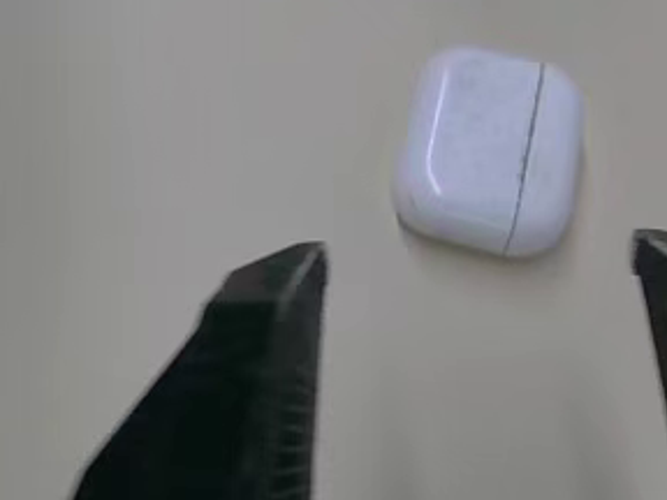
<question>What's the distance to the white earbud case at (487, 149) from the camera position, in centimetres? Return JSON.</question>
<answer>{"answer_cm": 20.5}</answer>
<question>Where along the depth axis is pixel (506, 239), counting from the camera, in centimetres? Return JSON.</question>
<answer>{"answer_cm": 20.3}</answer>
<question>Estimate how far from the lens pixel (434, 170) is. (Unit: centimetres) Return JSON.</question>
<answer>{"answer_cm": 20.3}</answer>
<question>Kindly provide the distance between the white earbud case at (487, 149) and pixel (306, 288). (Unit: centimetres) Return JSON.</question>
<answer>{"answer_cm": 12.1}</answer>
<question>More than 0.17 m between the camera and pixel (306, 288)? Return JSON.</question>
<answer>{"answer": false}</answer>
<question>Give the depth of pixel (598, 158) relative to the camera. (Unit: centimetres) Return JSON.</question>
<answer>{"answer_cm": 22.7}</answer>
